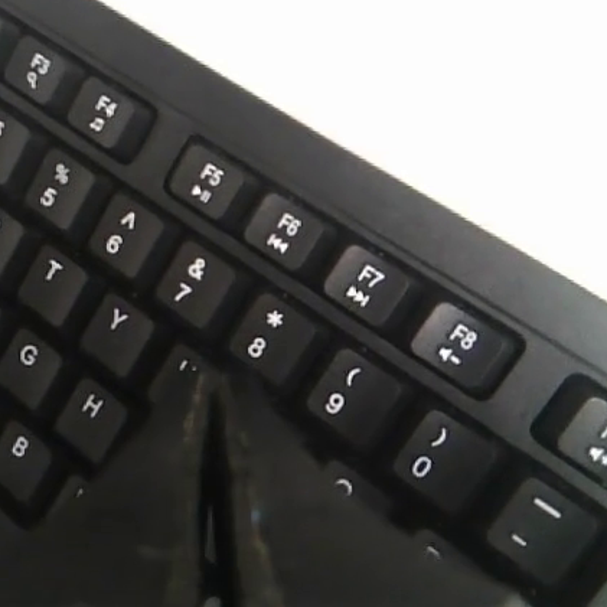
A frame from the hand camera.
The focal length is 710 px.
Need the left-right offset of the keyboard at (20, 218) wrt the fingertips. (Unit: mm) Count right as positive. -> -43
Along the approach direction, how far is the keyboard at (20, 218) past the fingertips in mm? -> 57
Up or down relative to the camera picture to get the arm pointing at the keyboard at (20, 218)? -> up
